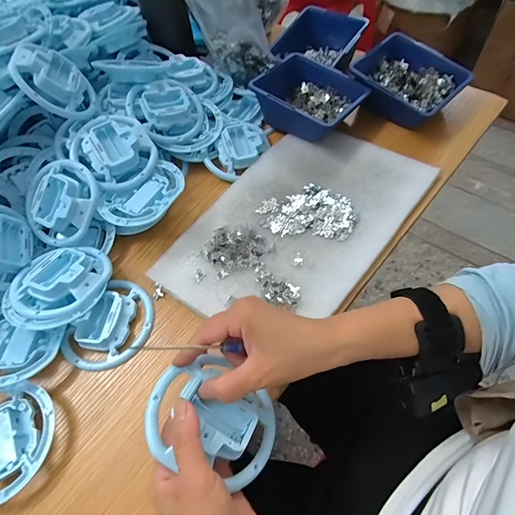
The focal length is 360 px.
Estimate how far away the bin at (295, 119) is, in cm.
52.7
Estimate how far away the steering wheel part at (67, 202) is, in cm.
43.1
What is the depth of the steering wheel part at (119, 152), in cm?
45.0
